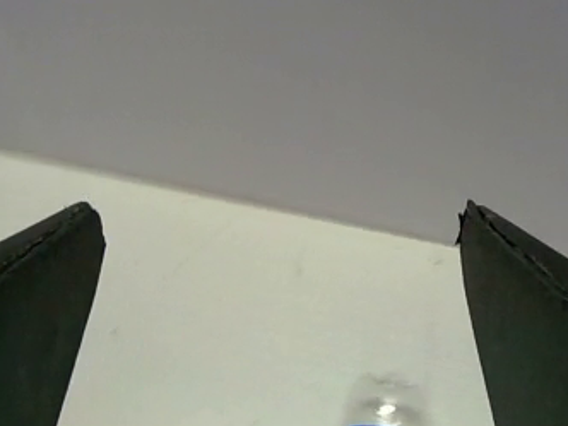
### What's farther from the viewpoint: the spot at pixel (356, 233) or the spot at pixel (524, 252)?
spot at pixel (356, 233)

### Measure how far the spot at pixel (147, 307) and the spot at pixel (233, 230) are from each other. (in millimetres)
109

### How much distance lies between the spot at pixel (459, 207) and the spot at pixel (76, 5), point to point in millimetres?
386

### how far between the spot at pixel (524, 252) and the spot at pixel (356, 233)
(in millimetres)
542

### How far is the spot at pixel (76, 5) from where the picture was taken in millimetres?
567

